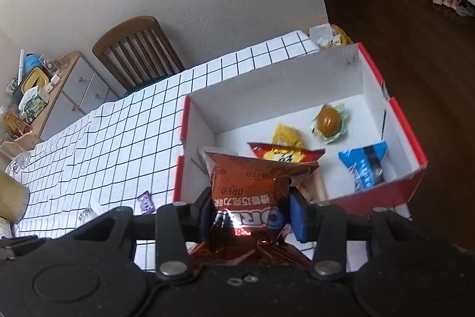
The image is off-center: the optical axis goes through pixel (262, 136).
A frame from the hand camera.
Prompt: Using a camera-centered coordinate system with x right, y down, z forward, where is the small yellow packet, in millimetres?
Response: (52, 7, 365)

Prompt: Give the brown egg's coordinates in the camera frame, in millimetres, with axes x right, y down, z forward.
Response: (112, -14, 374)

